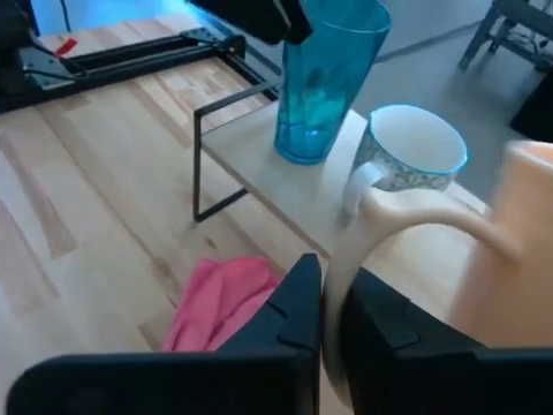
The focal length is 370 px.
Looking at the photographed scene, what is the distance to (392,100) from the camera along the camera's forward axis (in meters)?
2.407

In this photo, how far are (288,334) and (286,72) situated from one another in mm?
310

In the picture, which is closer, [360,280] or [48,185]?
[360,280]

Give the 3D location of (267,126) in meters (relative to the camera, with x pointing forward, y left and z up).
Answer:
(0.435, 0.009, 0.094)

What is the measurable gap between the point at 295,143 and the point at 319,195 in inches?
2.33

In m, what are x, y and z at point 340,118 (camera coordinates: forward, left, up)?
(0.361, -0.062, 0.087)

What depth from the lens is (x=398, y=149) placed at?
0.956 feet

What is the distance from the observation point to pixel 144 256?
47.3cm

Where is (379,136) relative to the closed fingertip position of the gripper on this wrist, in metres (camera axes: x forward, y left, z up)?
(0.182, -0.064, 0.074)

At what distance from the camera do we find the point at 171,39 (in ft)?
2.500

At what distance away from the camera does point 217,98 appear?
695 millimetres

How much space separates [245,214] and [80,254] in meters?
0.211

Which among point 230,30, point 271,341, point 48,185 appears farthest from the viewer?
point 230,30

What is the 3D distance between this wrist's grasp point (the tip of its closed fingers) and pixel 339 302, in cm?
2.3

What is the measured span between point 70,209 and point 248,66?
0.443m

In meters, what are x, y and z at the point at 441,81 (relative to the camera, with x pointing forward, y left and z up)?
(2.692, -1.225, 0.934)

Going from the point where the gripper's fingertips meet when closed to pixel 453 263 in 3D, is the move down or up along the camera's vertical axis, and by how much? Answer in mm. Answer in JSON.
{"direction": "down", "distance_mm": 36}

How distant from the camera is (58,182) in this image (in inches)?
20.59

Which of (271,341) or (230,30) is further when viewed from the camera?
(230,30)

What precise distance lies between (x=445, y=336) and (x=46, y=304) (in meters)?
0.459

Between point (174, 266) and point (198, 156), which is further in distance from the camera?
point (174, 266)

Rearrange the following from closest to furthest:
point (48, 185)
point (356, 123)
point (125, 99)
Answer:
point (356, 123), point (48, 185), point (125, 99)

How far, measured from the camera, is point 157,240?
19.30 inches

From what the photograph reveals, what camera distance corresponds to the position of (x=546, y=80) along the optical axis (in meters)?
2.281

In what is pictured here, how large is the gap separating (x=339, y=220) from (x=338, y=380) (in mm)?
280

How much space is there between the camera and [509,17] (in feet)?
8.697

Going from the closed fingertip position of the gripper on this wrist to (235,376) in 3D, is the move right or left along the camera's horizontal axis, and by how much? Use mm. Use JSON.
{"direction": "left", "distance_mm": 21}
